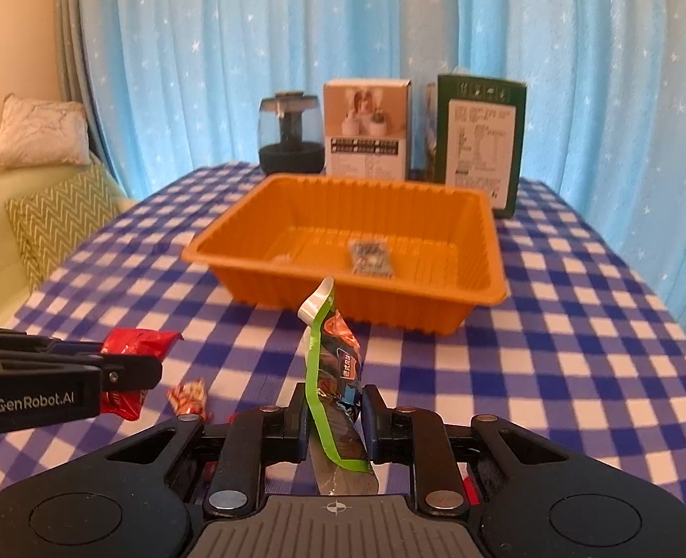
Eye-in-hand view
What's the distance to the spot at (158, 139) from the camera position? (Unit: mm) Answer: Around 1164mm
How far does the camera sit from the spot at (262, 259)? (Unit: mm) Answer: Around 430mm
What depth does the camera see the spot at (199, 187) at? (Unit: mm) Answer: Around 693mm
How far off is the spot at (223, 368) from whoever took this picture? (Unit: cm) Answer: Around 28.5cm
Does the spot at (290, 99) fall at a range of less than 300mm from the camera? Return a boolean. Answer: False
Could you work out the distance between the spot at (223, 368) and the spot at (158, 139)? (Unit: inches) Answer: Around 47.4in
